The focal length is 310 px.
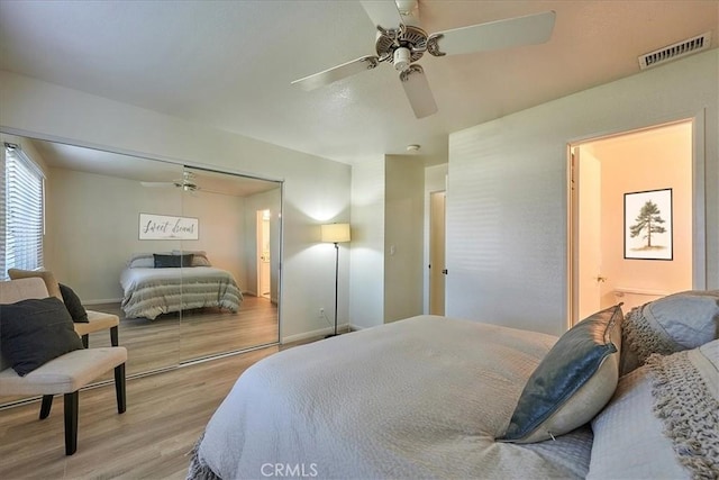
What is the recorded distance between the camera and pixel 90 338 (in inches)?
111

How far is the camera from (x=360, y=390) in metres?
1.10

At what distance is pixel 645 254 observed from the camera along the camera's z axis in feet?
11.5

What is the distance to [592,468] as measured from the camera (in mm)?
651

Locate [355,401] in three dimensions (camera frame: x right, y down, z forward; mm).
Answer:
(-13, 533, 1028)

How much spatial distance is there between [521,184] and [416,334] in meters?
1.86

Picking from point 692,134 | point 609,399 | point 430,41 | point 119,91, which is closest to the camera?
point 609,399

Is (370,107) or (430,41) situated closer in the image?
(430,41)

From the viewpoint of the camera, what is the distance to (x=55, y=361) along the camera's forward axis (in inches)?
72.8

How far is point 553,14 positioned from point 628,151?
340 centimetres

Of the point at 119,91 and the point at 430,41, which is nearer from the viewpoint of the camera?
the point at 430,41

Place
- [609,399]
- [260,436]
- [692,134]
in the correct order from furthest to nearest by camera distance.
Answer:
[692,134] > [260,436] > [609,399]

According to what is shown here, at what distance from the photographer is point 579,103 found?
97.7 inches

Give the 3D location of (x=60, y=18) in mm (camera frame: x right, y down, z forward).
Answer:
(-1636, -1209, 1706)

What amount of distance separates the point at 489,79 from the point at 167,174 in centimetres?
304

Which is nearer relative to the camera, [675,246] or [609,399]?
[609,399]

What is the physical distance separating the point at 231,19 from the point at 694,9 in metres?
2.42

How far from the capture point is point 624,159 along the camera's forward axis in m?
3.67

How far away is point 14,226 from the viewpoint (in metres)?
2.36

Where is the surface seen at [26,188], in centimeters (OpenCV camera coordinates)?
(-261, -41, 245)

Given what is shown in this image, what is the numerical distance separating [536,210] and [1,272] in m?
4.20

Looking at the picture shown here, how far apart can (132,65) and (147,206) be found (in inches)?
54.1

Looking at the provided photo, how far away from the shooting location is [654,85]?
2135 mm
